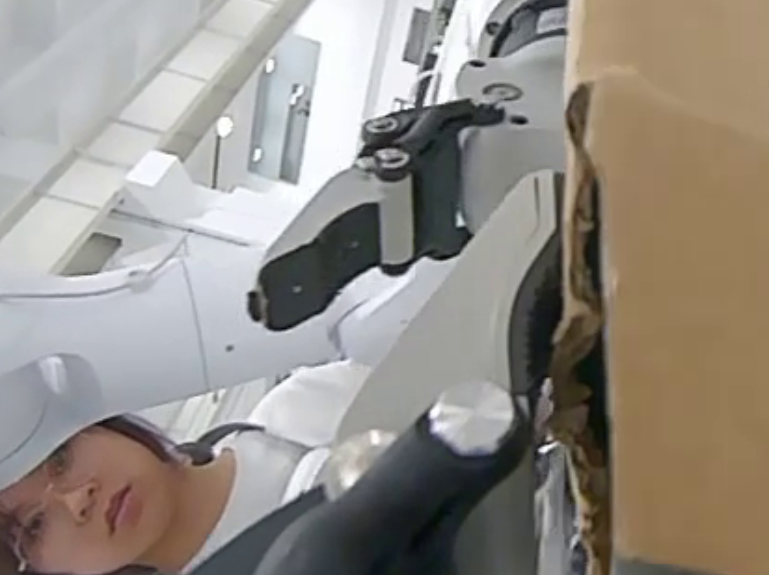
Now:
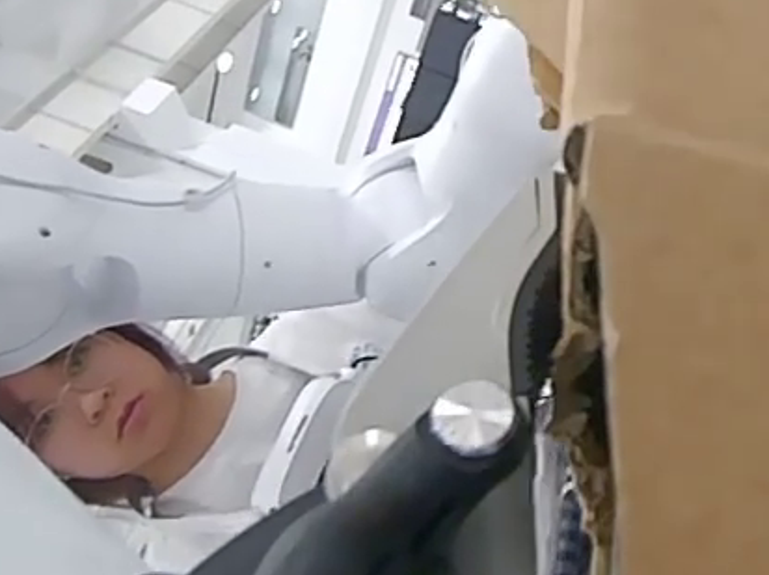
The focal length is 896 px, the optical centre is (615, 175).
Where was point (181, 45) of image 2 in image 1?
[179, 114]
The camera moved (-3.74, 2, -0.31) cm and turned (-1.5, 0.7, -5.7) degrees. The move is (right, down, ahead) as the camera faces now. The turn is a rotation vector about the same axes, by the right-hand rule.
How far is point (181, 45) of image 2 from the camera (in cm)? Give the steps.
In image 1: (179, 114)
Lens distortion: small
With the camera's turn undone = (179, 114) rotated by (1.5, -0.7, 5.7) degrees = (174, 46)
Disparity in x = 174 - 181 = -7 px, too small to triangulate
Depth by eye ≈ 573.3 cm
